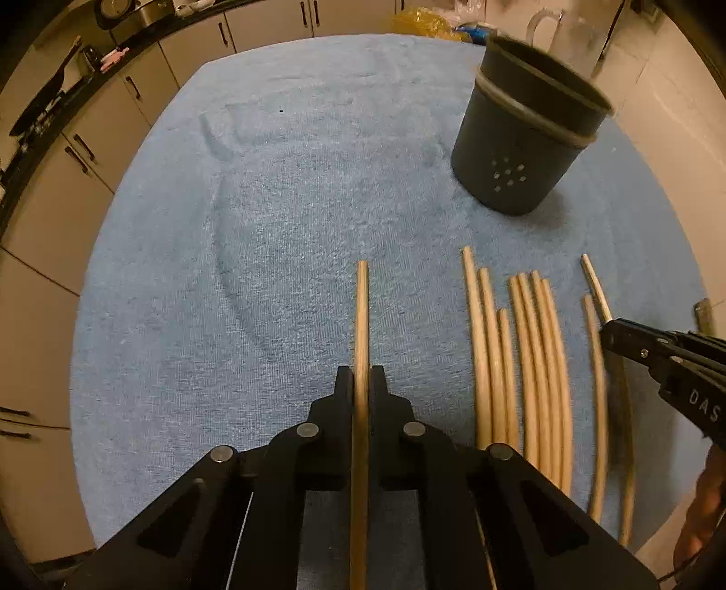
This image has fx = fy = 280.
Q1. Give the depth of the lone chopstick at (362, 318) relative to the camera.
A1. approximately 133 mm

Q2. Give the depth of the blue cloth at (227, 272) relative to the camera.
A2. approximately 144 mm

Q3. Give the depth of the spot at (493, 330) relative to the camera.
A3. approximately 129 mm

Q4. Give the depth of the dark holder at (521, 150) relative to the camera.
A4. approximately 105 mm

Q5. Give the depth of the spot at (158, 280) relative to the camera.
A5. approximately 143 mm

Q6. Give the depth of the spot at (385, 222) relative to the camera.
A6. approximately 154 mm

